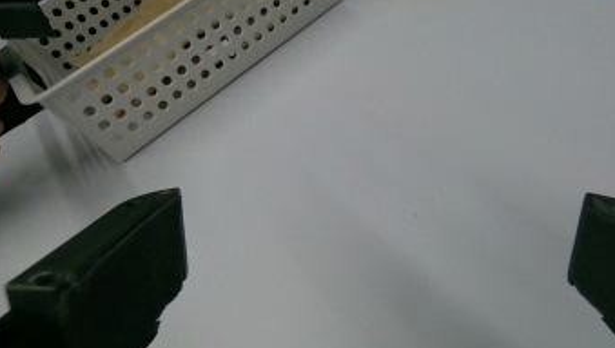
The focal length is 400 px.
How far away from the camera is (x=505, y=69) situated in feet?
0.874

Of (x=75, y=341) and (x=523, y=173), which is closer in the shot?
(x=75, y=341)

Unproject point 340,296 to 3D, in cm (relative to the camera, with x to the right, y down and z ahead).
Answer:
(1.8, 6.6, 21.1)

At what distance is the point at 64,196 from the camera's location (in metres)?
0.351

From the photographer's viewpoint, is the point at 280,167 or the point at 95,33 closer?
the point at 280,167

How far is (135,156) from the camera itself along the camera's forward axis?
35.3 cm

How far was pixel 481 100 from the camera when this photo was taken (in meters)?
0.257

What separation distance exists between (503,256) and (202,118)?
0.266 metres

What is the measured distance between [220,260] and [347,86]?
165mm

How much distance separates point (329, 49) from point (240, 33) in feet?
0.262

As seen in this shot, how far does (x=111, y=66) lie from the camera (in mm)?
301

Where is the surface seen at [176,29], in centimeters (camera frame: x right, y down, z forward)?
(-10.2, -11.4, 31.8)

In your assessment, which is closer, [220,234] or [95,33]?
[220,234]

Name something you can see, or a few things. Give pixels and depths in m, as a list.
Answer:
- basket [205,44]: 0.338 m

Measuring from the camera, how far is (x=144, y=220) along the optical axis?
7.4cm

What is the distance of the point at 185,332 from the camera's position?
0.759 ft

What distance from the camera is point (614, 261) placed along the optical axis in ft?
0.227
